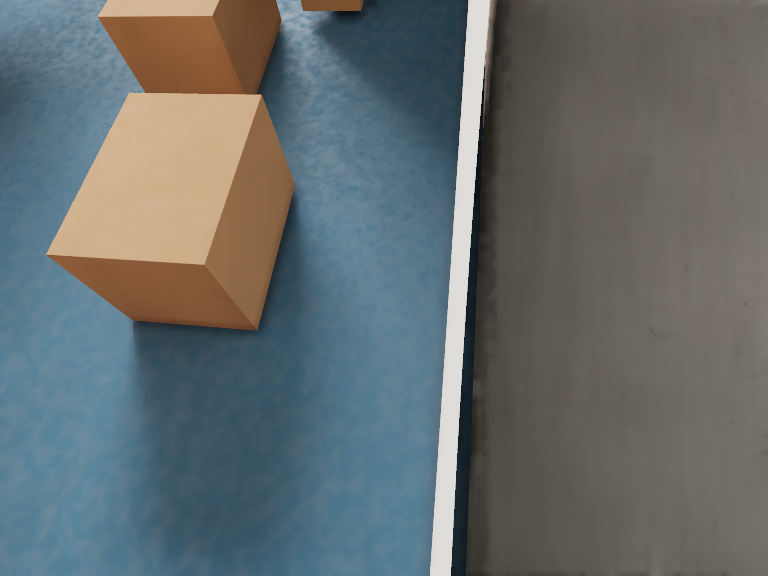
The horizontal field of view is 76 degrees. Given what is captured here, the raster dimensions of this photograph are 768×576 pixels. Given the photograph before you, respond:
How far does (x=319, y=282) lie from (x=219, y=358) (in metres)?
0.364

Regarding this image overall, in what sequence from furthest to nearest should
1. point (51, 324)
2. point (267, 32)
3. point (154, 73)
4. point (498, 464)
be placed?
point (267, 32) → point (154, 73) → point (51, 324) → point (498, 464)

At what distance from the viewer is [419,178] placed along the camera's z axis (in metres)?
1.653

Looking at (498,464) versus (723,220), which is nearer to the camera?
(723,220)

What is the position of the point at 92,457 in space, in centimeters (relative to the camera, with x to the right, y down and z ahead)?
(-77.8, 45.2, 130.3)

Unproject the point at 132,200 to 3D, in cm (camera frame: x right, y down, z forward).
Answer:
(-62.4, -21.7, 121.1)

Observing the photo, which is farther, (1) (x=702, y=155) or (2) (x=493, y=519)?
(2) (x=493, y=519)

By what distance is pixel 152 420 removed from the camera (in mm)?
1336

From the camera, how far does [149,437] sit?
131.5 cm

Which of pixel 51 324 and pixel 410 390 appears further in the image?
pixel 51 324

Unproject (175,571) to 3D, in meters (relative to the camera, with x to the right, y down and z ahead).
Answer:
(-0.494, 0.672, 1.158)

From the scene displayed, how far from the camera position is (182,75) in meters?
1.771

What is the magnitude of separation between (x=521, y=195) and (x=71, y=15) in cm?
262.2

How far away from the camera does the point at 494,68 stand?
130.1 centimetres

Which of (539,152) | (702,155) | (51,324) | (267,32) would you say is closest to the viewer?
(702,155)

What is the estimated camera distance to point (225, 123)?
1.312 m

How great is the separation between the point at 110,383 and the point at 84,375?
0.090m

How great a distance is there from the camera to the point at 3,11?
7.726 feet

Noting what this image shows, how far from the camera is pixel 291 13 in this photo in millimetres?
2149

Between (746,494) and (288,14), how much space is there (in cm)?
243.4

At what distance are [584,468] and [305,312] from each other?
1231 millimetres

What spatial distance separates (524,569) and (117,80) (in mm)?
2313

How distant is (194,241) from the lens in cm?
113.6
